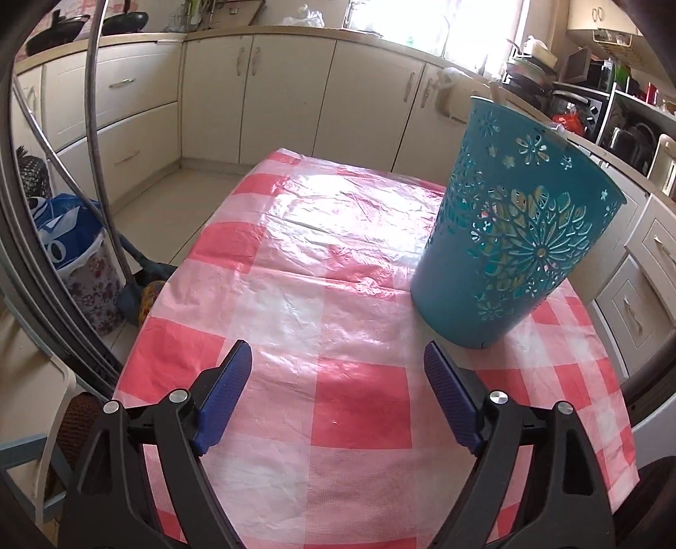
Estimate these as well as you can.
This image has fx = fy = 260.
the surface at [486, 160] depth estimate: 0.113 metres.
line length the surface at [279, 458] to the surface at [438, 68]: 1.217 metres.
the surface at [279, 458] or the surface at [161, 83] in front: The surface at [279, 458].
the surface at [256, 447] depth value: 0.101 metres.
the surface at [252, 308] z-depth: 0.163 metres.
lens-to-surface at [213, 419] distance: 0.070 metres.
the surface at [438, 68] z-depth: 0.751 metres.
